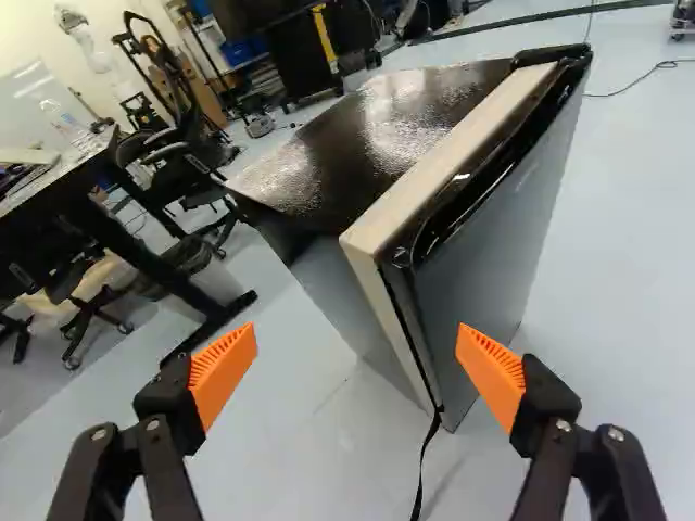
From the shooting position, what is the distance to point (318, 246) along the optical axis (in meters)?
0.333

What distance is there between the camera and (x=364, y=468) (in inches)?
30.92

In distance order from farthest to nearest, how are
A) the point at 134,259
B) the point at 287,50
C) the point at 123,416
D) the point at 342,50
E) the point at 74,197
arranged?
the point at 342,50, the point at 287,50, the point at 123,416, the point at 134,259, the point at 74,197

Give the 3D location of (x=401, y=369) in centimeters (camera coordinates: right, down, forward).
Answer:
(9.4, 21.4, 56.4)

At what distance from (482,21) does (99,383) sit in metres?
5.948

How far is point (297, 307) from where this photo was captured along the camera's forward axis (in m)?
1.284

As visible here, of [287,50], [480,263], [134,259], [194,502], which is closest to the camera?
[194,502]

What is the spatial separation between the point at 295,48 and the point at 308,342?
390.4cm

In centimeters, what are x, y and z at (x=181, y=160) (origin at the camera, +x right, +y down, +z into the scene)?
(-93.2, -59.0, 135.6)

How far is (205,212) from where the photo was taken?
7.884 ft

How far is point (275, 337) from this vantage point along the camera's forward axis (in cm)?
121.0

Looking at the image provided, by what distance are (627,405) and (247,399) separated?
1256 millimetres

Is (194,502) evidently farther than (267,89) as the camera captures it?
No

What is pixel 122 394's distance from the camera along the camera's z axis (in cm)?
128.3

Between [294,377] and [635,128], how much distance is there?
2.187m

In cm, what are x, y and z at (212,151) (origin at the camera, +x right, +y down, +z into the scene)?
(-84.3, -69.5, 148.7)

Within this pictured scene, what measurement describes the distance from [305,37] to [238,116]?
1989 mm

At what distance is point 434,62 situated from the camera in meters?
3.179

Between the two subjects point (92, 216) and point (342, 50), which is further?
point (342, 50)

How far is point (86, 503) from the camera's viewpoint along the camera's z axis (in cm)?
7.4

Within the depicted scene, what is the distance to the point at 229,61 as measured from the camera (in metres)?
3.546

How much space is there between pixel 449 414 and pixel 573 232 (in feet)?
3.217

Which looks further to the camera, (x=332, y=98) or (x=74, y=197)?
(x=332, y=98)
